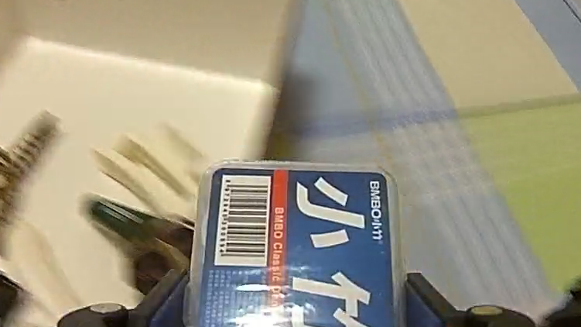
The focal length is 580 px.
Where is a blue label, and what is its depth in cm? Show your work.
Pixel: (312, 249)
Edges: (197, 304), (395, 304)
Apparent span = 395 - 197 = 198 px
True span ≈ 4.4 cm
Distance from the camera = focal length × true span / apparent span = 580 × 4.4 / 198 = 12.9 cm
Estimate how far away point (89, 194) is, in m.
0.365
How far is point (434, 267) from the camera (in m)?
0.368
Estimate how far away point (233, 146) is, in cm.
41.0
